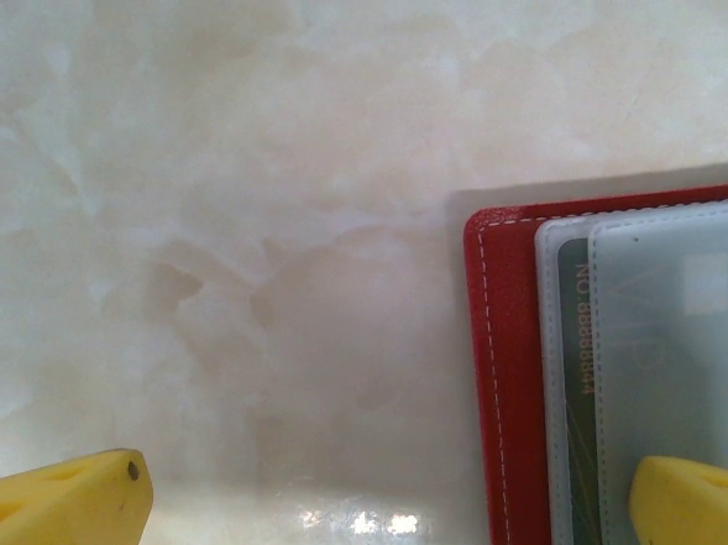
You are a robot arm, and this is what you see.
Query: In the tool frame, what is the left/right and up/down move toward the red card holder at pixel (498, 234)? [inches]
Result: Shift 0.8 inches right and 1.6 inches up.
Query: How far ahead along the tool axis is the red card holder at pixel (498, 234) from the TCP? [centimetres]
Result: 2.4 centimetres from the fingertips.
